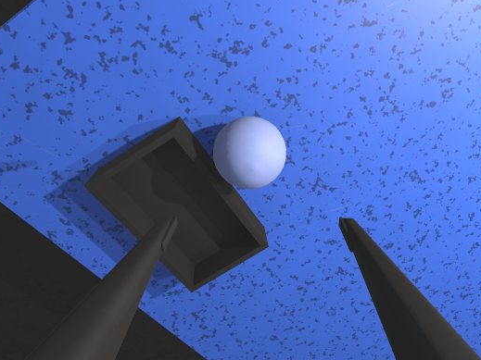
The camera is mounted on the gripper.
What's the horizontal offset of the ball at (x=249, y=153) from the tool tip in this view?
left 0.8 centimeters
Distance of the tray at (x=185, y=196) from the gripper fingertips?
19.9 centimeters
Where does the point at (x=239, y=350) sit, left or right, with respect to the gripper?
left
How far do I shift left or right to line up with the point at (x=174, y=316)?
left 10.7 centimeters
Does the point at (x=428, y=294) lie on the left-hand or right-hand side of the gripper?
right
How far past the fingertips, in the pointing direction, is the ball at (x=249, y=153)?
11.1 centimeters
